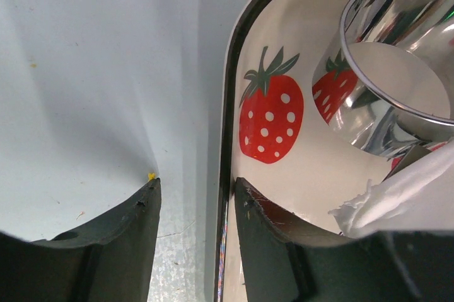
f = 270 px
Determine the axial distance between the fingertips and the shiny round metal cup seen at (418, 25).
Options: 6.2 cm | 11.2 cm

6.2 cm

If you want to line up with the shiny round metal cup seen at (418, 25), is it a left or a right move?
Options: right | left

right

